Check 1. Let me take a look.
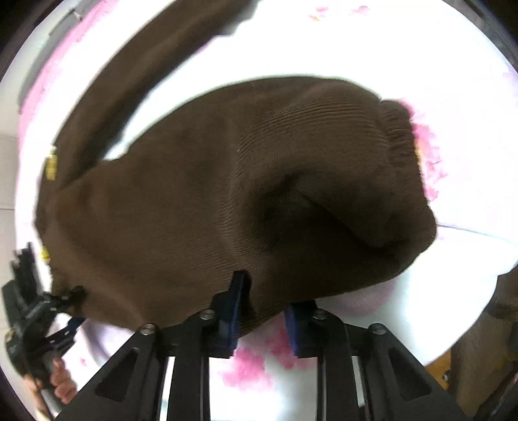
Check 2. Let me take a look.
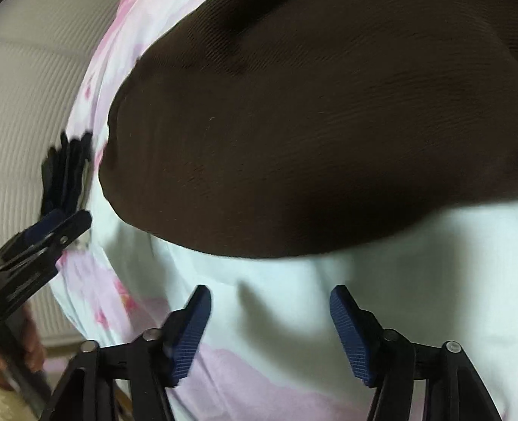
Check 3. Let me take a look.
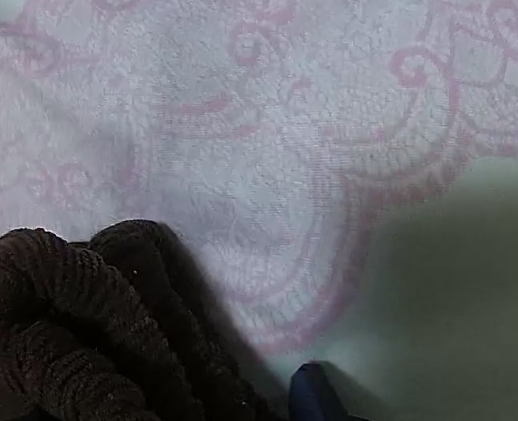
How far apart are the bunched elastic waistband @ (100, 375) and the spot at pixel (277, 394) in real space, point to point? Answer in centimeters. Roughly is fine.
4

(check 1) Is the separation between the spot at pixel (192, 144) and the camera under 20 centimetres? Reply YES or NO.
YES.

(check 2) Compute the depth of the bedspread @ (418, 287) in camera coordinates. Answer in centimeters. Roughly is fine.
9

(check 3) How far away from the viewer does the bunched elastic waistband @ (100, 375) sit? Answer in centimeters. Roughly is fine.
8

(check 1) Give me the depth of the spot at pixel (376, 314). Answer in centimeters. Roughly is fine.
10

